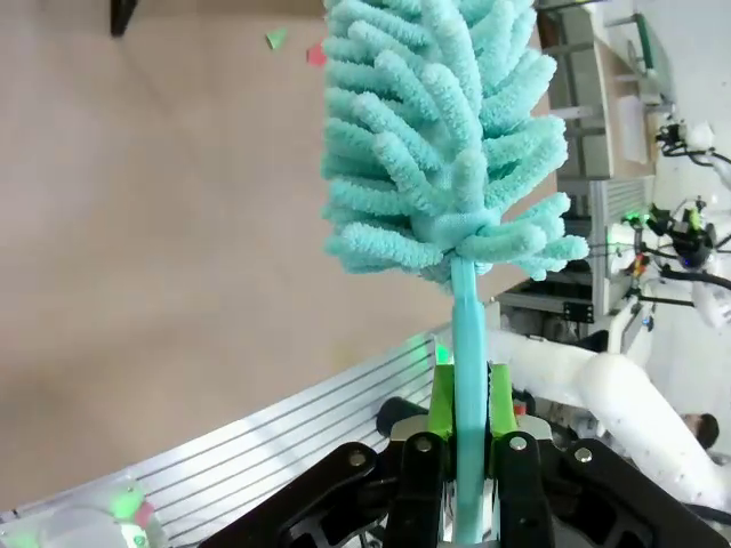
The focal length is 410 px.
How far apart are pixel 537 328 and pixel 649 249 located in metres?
1.040

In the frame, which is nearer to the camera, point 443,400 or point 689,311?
point 443,400

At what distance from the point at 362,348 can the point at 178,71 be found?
0.366 metres

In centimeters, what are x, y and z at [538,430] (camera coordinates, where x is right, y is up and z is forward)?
(5.0, -4.4, 10.8)

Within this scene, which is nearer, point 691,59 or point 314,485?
point 314,485

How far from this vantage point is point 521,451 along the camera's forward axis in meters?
0.094

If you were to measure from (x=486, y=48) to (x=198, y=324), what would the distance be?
1.086 ft

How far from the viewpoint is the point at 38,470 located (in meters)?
0.255

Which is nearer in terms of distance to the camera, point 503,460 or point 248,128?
point 503,460

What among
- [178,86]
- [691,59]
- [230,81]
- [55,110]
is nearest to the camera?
[55,110]

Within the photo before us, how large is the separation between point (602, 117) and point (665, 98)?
827 millimetres

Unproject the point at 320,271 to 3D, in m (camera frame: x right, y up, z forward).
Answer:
(-0.050, 0.010, 0.444)

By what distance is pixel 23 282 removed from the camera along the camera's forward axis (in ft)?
0.816

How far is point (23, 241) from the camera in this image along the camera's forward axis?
0.808ft

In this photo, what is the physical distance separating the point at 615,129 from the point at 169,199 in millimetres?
1729

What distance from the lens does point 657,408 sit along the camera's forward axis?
0.529 m

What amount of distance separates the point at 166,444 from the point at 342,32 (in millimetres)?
372

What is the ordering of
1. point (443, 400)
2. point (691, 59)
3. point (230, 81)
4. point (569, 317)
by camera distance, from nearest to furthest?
point (443, 400)
point (230, 81)
point (569, 317)
point (691, 59)

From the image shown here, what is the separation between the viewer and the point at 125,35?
0.896 feet

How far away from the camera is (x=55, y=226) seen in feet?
0.866

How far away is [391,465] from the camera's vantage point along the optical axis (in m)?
0.098

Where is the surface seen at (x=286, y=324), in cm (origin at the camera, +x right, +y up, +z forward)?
(-8.3, -4.6, 42.2)

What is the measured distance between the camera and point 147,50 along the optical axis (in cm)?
29.1
